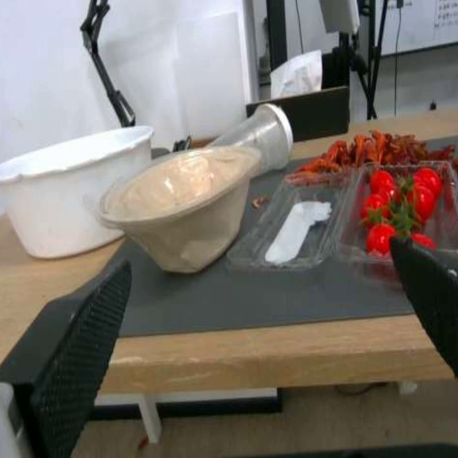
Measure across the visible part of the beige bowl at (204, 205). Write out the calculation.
True span ≈ 13.0 cm
Endpoints: (152, 165), (237, 231)
Apparent span = sqrt((237 - 152)^2 + (231 - 165)^2) = 108 px
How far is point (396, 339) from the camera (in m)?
0.202
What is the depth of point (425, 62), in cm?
242.2
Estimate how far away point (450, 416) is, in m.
1.003
